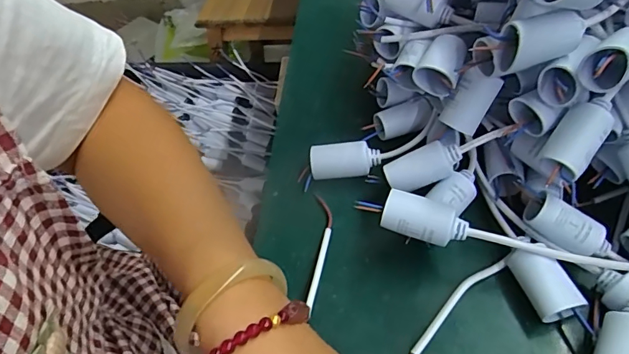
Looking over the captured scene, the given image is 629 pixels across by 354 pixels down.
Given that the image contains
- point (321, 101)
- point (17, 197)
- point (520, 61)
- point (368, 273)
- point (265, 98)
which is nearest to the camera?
point (17, 197)

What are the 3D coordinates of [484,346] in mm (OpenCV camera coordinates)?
(102, 102, 279)

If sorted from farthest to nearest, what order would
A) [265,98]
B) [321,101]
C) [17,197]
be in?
[265,98] > [321,101] > [17,197]

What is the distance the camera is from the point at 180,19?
156.2 centimetres

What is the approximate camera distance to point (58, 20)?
0.848ft

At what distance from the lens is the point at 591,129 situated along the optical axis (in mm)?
275

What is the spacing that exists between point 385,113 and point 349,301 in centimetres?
15.8

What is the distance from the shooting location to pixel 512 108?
312 mm

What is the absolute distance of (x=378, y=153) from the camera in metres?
0.354

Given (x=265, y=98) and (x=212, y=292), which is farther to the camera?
(x=265, y=98)

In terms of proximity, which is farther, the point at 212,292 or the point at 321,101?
the point at 321,101

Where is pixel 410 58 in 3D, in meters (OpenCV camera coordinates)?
(0.071, -0.088, 0.346)

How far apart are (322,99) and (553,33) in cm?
21.9

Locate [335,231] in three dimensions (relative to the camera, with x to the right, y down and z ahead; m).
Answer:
(0.015, 0.039, 0.334)

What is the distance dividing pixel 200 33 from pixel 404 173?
1.329 metres

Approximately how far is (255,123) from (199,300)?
707mm

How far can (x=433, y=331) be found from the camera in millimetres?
284

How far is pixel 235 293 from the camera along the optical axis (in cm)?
21.2

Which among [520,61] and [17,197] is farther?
[520,61]

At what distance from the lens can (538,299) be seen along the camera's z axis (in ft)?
0.897

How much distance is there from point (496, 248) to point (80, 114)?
0.282 m

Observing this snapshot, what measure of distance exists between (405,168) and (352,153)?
47 millimetres

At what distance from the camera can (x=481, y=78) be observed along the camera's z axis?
30.8cm
